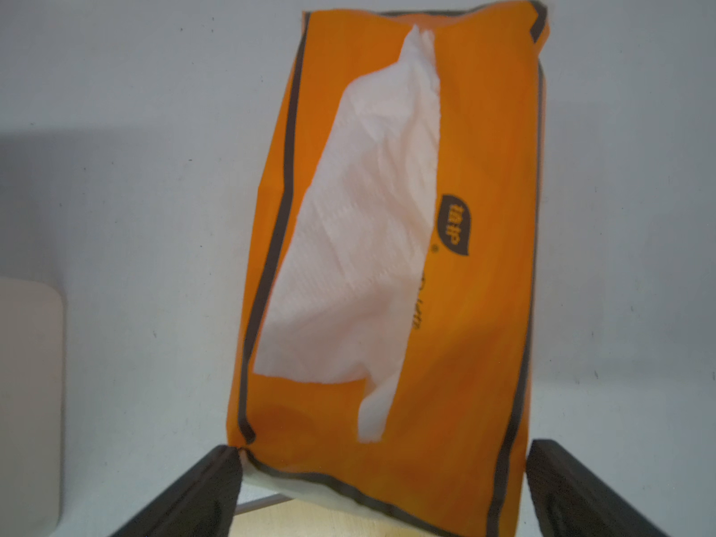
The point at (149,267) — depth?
~171 millimeters
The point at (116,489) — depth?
~152 millimeters
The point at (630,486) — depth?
~147 millimeters
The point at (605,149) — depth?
~176 millimeters
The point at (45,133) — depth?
~185 millimeters
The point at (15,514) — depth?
~130 millimeters
